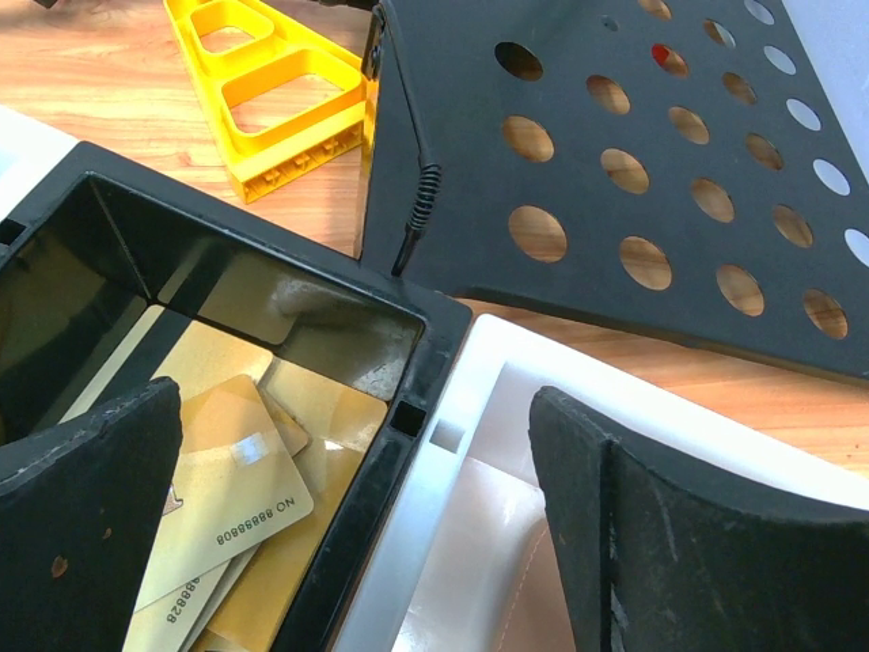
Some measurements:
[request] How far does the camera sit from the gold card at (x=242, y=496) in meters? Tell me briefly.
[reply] About 0.177 m from the camera.
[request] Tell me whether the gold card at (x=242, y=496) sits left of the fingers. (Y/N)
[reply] Y
